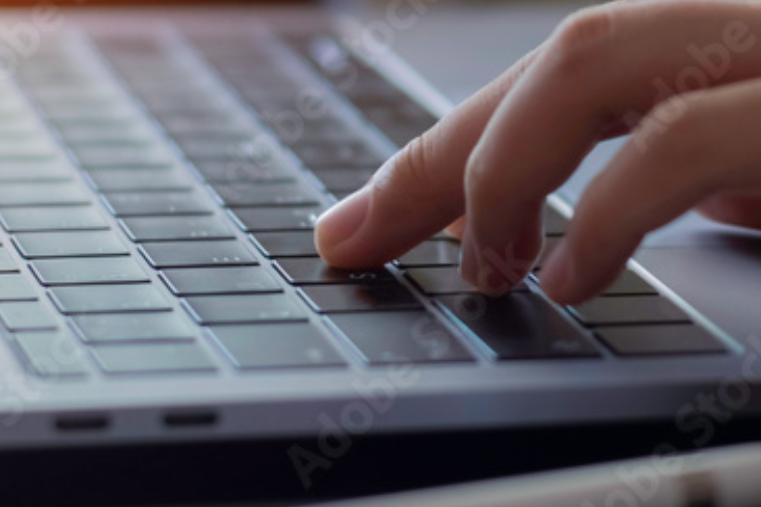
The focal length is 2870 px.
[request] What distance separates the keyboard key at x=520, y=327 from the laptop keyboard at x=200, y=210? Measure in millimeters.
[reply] Straight line: 83 millimeters.
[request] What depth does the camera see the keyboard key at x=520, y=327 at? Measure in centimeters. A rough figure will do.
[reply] The camera is 44 centimeters from the keyboard key at x=520, y=327.
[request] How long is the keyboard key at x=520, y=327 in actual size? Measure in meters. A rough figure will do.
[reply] Around 0.03 meters, longest side.
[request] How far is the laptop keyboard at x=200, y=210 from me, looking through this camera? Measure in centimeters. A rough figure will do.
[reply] It's roughly 50 centimeters from the lens.
